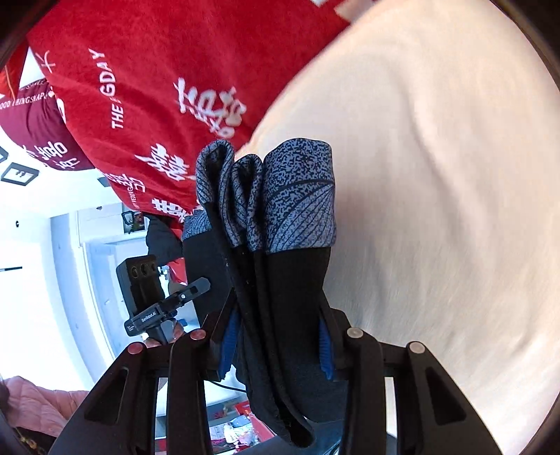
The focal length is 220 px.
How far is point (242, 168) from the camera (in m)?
0.096
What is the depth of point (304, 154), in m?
0.090
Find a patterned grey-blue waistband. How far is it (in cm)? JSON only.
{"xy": [291, 196], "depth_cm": 8.8}
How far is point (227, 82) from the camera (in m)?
0.240
